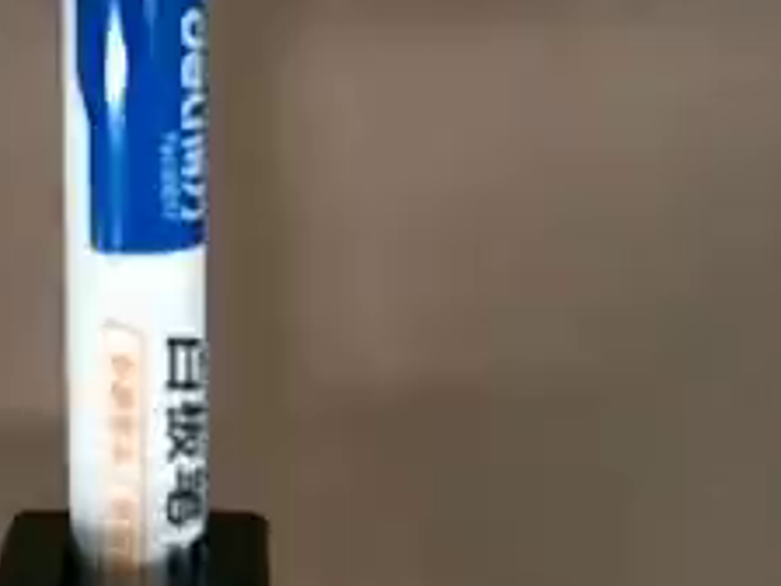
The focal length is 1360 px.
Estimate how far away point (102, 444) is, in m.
0.14
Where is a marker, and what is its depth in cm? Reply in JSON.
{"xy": [137, 305], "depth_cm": 13.7}
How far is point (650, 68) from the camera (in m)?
0.17
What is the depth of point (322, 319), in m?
0.18
